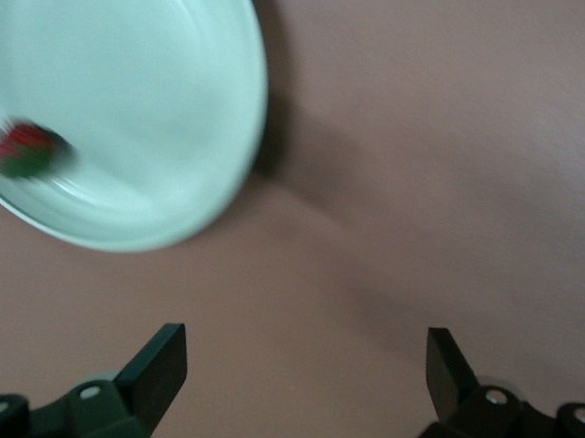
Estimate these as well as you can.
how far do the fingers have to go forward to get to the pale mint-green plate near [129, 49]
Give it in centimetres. about 6.1 centimetres
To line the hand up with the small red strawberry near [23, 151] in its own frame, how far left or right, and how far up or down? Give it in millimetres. 162 millimetres to the left and 81 millimetres up
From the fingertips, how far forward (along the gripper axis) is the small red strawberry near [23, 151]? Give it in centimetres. about 6.9 centimetres
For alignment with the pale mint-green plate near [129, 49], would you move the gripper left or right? left
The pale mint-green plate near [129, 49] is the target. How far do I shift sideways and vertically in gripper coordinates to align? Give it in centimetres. 9.7 centimetres to the left and 13.4 centimetres up
